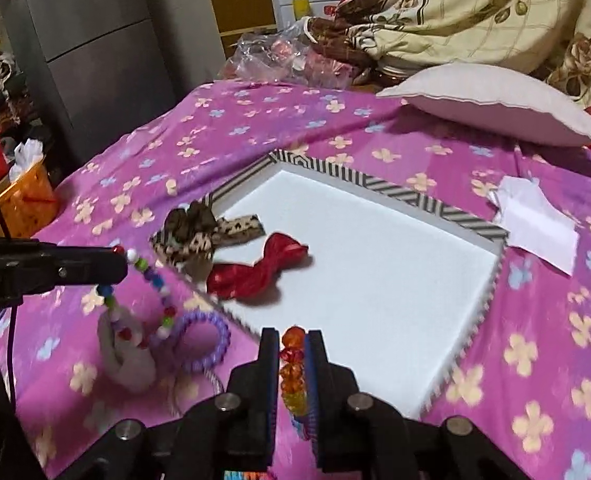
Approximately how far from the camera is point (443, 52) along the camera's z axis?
2.225 feet

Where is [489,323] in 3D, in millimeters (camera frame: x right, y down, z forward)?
(174, 72, 243)

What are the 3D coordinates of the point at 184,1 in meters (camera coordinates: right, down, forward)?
(-0.560, -1.247, 1.258)

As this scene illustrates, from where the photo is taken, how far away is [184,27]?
1370 millimetres

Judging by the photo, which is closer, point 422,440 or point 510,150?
point 422,440

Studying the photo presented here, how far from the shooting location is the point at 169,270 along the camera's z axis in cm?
35.7

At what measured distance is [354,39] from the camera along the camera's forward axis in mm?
793

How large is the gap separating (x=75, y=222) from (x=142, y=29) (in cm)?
116.4

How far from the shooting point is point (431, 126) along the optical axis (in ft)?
1.72

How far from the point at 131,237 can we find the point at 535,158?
65.0 cm

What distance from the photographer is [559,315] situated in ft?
0.77

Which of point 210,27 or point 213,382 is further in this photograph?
point 210,27

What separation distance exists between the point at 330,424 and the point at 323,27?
1072mm

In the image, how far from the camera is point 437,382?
0.680 ft

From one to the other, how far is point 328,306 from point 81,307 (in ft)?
0.99

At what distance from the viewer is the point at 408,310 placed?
27.2 centimetres

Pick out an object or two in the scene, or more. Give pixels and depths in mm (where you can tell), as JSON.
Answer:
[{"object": "red bow", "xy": [261, 272], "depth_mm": 300}, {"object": "folded white paper", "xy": [537, 222], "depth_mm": 298}, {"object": "lilac coil bracelet", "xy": [204, 341]}, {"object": "pink flowered bedspread", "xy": [590, 343]}, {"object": "leopard-print bow", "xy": [201, 233]}, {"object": "pale pillow", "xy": [495, 107], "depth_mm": 391}]

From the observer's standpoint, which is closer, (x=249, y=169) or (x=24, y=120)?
(x=249, y=169)
